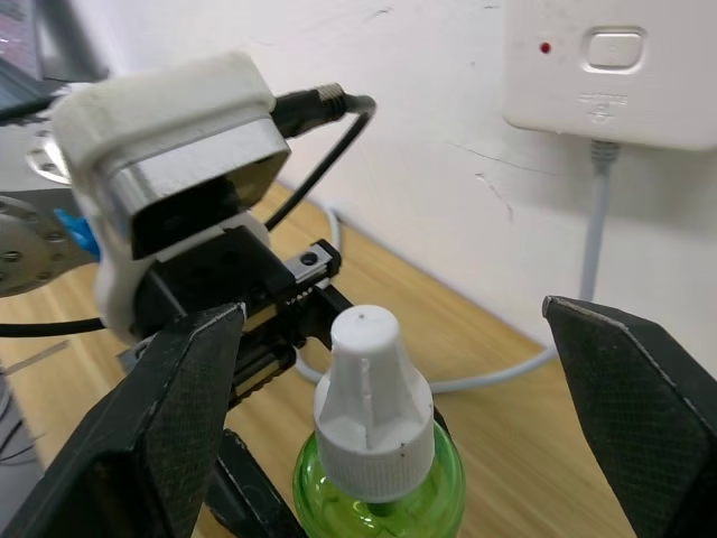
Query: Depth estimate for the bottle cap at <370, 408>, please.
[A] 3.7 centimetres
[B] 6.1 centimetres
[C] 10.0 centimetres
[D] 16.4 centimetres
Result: C
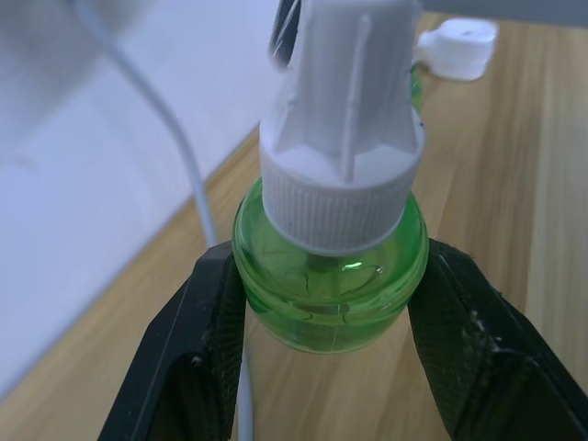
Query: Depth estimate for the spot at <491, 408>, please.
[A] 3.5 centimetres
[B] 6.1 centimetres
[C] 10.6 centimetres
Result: B
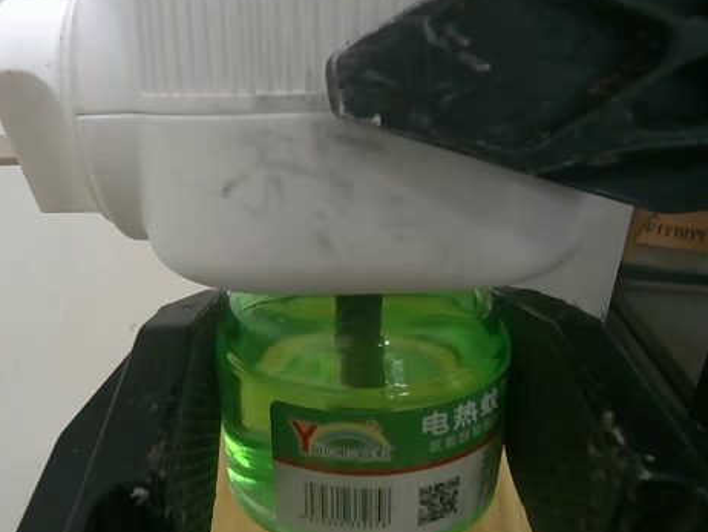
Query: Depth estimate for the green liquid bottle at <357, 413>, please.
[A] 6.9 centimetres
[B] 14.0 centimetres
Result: A
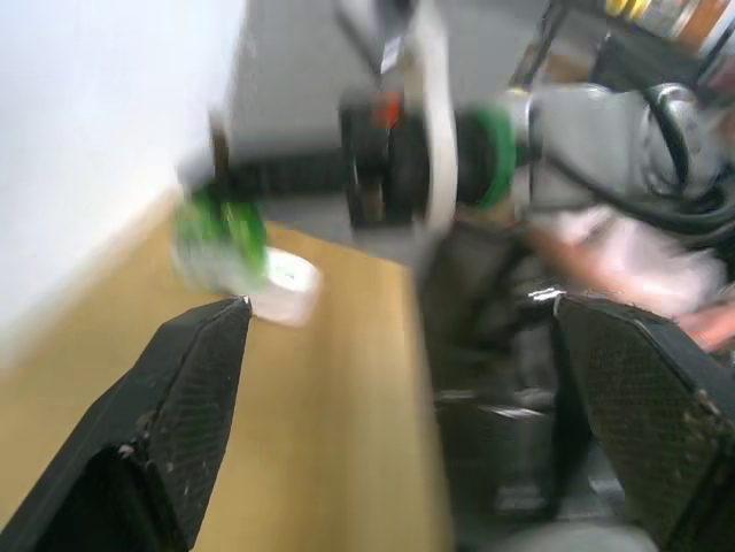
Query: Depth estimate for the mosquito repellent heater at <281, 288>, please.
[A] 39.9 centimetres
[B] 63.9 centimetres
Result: A
